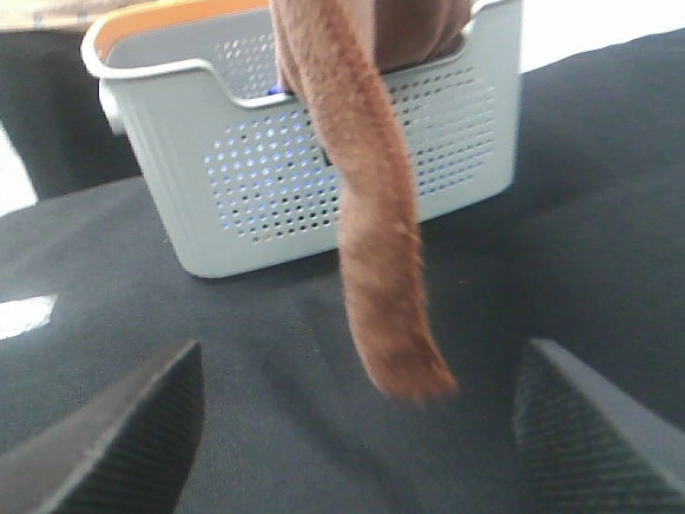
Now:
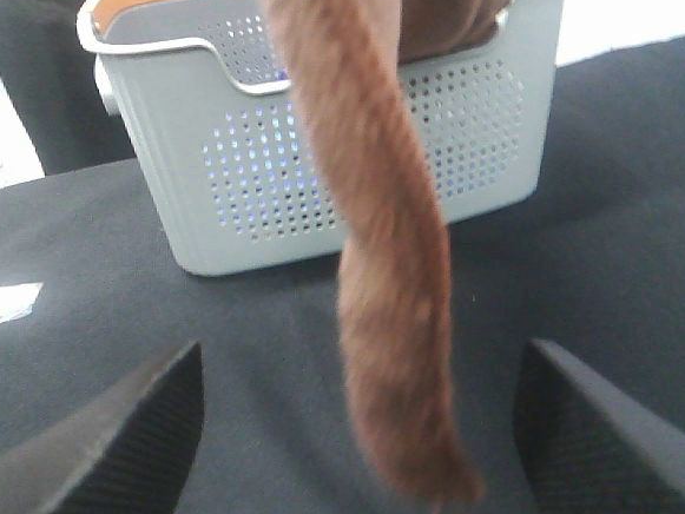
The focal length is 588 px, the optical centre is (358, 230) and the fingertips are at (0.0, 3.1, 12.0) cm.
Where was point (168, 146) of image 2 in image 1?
[173, 157]
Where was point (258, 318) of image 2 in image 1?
[265, 313]
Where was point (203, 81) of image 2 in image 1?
[202, 99]
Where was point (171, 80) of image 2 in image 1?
[173, 99]
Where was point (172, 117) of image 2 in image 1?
[176, 131]
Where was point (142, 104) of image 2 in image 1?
[146, 122]
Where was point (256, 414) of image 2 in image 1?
[270, 394]
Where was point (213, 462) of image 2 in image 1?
[235, 438]
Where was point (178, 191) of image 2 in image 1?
[184, 198]
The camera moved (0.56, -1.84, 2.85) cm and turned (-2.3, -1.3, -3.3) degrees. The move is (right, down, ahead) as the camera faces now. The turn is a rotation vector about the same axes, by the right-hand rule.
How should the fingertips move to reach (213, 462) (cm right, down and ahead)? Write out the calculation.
In image 1: (235, 438)
Lens distortion: small
With the camera's turn undone = (235, 438) rotated by (2.3, 1.3, 3.3) degrees = (239, 404)
Parallax in y = 404 - 462 = -58 px
Pixels from centre = 404 - 230 = 174 px
Depth = (focal length × move down - pixels from centre × move ahead) / parallax = (588 × (-1.84) - 174 × 2.85) / (-58) = (-1081.92 - 495.9) / (-58) = -1577.82 / (-58) = 27.2 cm
Right of the camera ≈ -6.6 cm
Down from the camera ≈ 10.6 cm
From the fingertips = (right, down, depth) - fingertips = (-6.6, 10.6, 27.2) - (0.0, 3.1, 12.0) = (-6.6, 7.5, 15.2) cm
Between the fingers? no
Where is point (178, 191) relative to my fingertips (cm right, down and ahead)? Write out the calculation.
In image 1: (184, 198)
Lens distortion: small
With the camera's turn undone = (184, 198) rotated by (2.3, 1.3, 3.3) degrees = (201, 165)
Parallax in y = 165 - 191 = -26 px
Pixels from centre = 165 - 230 = -65 px
Depth = (focal length × move down - pixels from centre × move ahead) / parallax = (588 × (-1.84) - (-65) × 2.85) / (-26) = (-1081.92 - (-185.25)) / (-26) = -896.67 / (-26) = 34.5 cm
Right of the camera = (x - centre x) × depth / focal length = (178 - 358) × 34.5 / 588 = -10.6 cm
Down from the camera = (y - centre y) × depth / focal length = (191 - 230) × 34.5 / 588 = -2.3 cm
From the fingertips = (right, down, depth) - fingertips = (-10.6, -2.3, 34.5) - (0.0, 3.1, 12.0) = (-10.6, -5.4, 22.5) cm
Between the fingers? no
